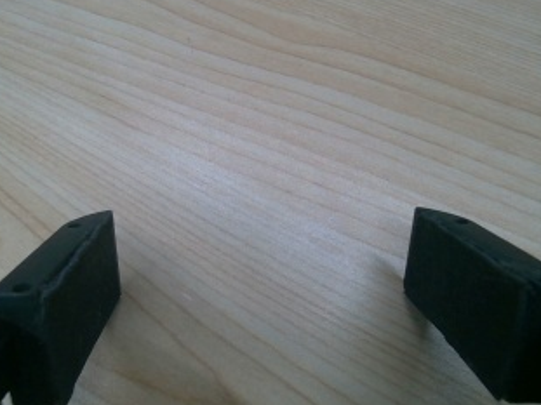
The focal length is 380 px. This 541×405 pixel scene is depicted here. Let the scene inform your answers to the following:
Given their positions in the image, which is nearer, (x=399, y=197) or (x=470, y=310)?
(x=470, y=310)

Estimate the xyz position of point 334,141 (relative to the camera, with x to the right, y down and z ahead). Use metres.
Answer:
(0.021, -0.021, 0.132)

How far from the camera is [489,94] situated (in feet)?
0.489

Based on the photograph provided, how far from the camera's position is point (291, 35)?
0.514 feet

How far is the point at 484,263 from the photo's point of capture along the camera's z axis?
69 millimetres

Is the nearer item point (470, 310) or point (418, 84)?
point (470, 310)

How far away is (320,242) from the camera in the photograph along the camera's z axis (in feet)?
0.372

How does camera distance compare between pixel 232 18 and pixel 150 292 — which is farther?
pixel 232 18

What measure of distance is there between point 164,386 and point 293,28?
14.1 centimetres

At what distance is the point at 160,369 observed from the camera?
9.2 cm

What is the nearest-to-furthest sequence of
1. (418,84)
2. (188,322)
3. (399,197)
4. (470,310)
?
(470,310)
(188,322)
(399,197)
(418,84)

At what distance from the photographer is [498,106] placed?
0.146 meters

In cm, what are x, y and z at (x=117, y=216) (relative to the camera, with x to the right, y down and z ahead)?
(-4.6, 0.4, 11.0)

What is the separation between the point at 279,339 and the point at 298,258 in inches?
0.92

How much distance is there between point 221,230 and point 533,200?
9.8cm

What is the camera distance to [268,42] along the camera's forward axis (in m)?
0.153

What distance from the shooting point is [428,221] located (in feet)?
0.276

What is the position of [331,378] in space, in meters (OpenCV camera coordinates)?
(0.015, 0.044, 0.096)

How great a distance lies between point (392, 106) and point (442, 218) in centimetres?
6.9

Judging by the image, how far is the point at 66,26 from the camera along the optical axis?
0.491 ft

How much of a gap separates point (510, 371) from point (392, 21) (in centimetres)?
14.5

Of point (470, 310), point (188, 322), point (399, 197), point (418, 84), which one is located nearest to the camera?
point (470, 310)

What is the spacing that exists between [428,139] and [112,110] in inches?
4.37
